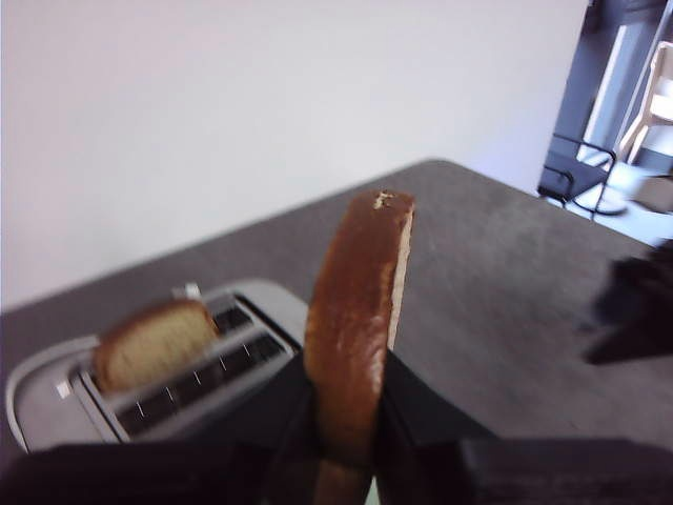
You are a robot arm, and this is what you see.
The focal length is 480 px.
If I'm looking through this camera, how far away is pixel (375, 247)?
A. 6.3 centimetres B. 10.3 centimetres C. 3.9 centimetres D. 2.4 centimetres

B. 10.3 centimetres

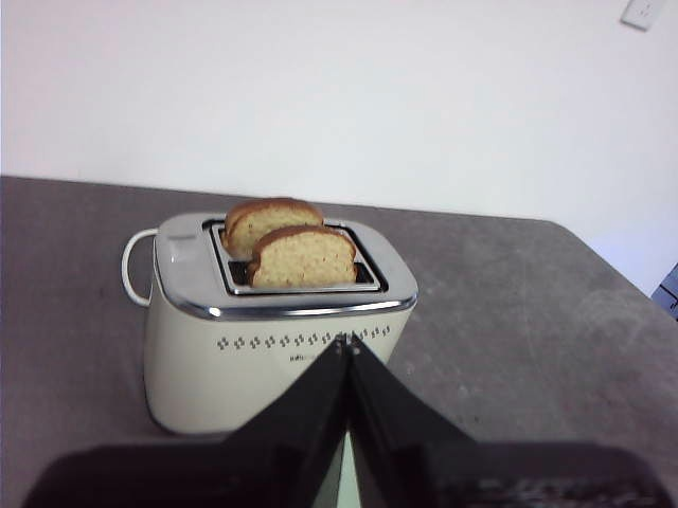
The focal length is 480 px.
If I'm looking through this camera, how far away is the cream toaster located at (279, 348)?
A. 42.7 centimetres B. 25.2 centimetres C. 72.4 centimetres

A. 42.7 centimetres

